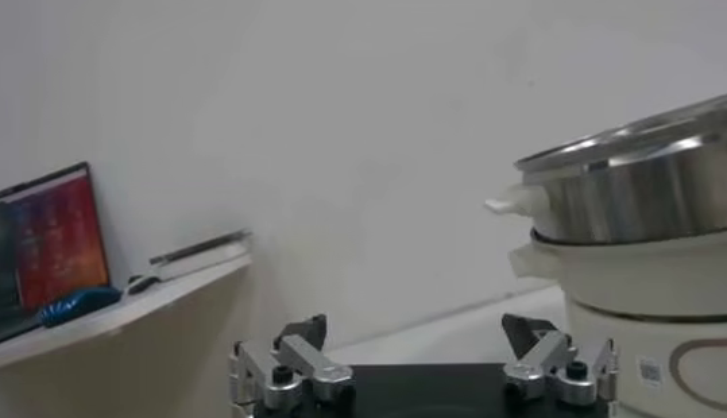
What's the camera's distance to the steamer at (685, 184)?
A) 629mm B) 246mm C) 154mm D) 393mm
B
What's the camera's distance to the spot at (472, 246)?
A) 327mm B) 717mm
B
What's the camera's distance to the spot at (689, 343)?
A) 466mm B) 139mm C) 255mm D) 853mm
C
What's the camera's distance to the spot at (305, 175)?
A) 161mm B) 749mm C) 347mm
B
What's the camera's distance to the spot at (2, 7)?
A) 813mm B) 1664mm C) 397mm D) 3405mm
A
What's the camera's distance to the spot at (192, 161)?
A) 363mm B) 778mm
B
